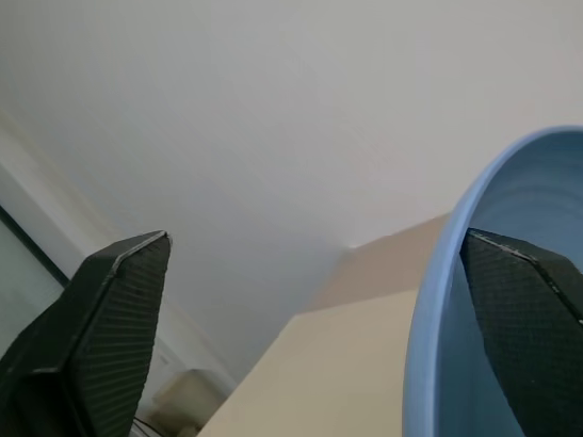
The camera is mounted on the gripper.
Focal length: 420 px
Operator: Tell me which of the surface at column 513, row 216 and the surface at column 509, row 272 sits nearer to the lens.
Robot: The surface at column 509, row 272.
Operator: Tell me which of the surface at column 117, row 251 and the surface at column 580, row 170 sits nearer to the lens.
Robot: The surface at column 117, row 251.
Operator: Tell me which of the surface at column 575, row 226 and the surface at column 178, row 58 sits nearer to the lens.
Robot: The surface at column 575, row 226.
